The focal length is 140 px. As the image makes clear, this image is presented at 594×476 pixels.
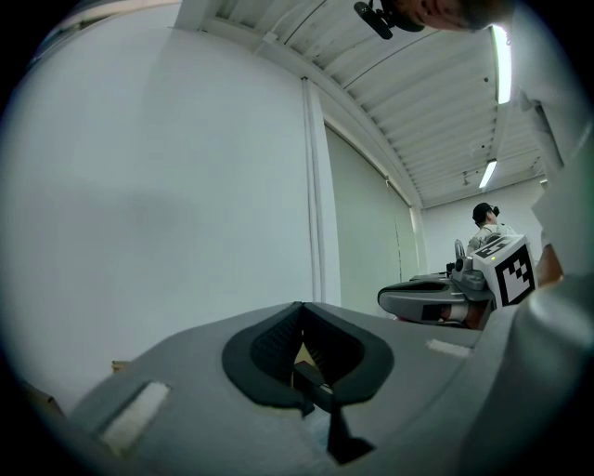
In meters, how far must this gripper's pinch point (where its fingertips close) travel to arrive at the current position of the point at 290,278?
0.34

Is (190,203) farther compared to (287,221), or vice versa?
(287,221)

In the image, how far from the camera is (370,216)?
133.1 centimetres

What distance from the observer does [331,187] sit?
24.11 inches

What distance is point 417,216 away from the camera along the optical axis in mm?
2906

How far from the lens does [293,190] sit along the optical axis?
1.703 ft

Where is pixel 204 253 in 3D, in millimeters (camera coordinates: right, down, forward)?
(-225, 45, 300)

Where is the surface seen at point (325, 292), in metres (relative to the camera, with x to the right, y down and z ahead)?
(0.096, 0.203, 0.467)

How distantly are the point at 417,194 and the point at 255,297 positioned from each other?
4232 millimetres

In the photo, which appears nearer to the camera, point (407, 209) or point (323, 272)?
point (323, 272)

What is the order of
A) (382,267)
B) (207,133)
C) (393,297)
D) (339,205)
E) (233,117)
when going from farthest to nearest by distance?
(382,267)
(339,205)
(233,117)
(207,133)
(393,297)

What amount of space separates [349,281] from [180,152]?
1079 millimetres

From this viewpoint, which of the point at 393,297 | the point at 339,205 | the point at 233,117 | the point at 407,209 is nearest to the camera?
the point at 393,297

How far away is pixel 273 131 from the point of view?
1.685 ft

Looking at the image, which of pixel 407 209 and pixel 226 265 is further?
pixel 407 209

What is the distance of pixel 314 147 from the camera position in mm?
627

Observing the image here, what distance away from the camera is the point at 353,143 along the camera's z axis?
1403mm

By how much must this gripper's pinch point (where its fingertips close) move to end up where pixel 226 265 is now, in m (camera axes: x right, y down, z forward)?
(-0.188, 0.025, 0.218)

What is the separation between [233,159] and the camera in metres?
0.39

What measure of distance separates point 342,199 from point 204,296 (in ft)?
3.46

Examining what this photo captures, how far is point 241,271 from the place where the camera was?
13.65 inches

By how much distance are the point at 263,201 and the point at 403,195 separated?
327.1 centimetres

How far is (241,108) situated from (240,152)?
0.810 feet

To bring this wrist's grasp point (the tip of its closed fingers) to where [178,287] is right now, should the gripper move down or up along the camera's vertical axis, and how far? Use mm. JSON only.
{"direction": "down", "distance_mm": 66}

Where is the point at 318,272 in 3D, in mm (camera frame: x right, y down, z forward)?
(74, 137, 487)

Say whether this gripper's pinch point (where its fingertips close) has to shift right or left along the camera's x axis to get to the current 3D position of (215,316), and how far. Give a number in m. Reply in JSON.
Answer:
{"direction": "left", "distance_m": 0.206}

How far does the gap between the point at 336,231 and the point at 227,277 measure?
0.43 metres
